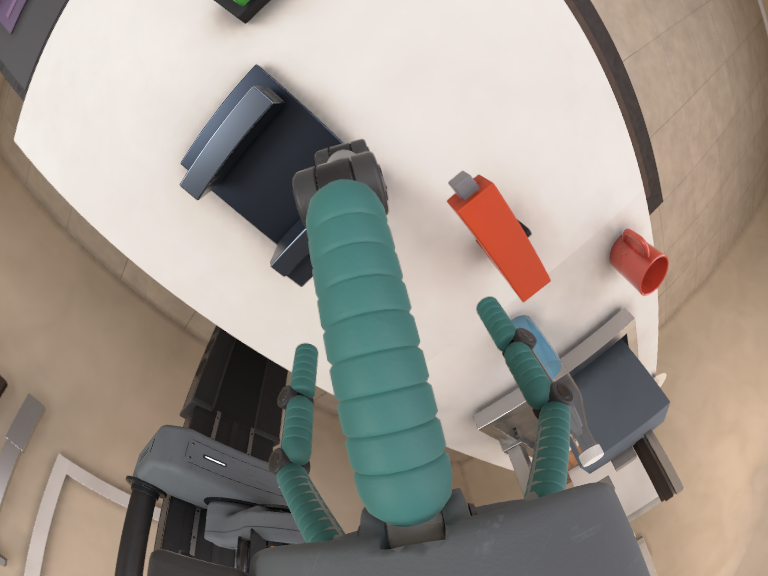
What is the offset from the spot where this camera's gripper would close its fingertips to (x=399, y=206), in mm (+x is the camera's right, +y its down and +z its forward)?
(19, -96, 178)

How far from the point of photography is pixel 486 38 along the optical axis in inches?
9.61

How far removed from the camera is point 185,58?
0.21 meters

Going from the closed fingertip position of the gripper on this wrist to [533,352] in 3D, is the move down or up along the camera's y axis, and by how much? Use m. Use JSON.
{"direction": "down", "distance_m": 0.038}

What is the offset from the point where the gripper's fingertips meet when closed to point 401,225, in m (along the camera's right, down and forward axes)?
(0.022, -0.075, 0.192)

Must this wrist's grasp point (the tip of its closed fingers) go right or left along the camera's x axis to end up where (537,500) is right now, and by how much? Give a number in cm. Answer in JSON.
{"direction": "right", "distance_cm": 2.5}

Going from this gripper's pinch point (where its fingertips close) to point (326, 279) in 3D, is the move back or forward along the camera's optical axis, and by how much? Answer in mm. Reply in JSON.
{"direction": "back", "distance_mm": 128}

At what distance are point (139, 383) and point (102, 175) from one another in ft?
4.25

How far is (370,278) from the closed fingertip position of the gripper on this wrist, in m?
0.13

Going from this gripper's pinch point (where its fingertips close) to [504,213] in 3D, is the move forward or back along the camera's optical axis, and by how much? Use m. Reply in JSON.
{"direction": "forward", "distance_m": 0.088}

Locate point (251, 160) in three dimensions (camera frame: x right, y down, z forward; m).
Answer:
(-0.142, -0.136, 0.282)

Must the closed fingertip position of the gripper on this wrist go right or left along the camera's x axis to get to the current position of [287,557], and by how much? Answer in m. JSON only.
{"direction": "left", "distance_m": 0.016}

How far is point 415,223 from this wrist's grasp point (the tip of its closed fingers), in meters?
0.21

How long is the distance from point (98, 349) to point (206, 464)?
4.139ft

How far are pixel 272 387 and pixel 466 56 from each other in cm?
88.5

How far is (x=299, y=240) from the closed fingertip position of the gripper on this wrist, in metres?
0.13

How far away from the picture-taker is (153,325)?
1.33 m

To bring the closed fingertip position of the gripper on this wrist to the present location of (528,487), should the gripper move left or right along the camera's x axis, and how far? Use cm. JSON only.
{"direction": "right", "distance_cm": 5.3}

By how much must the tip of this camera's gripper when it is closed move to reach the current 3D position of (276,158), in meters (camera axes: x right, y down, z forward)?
(-0.113, -0.135, 0.110)

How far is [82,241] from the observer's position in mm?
1098
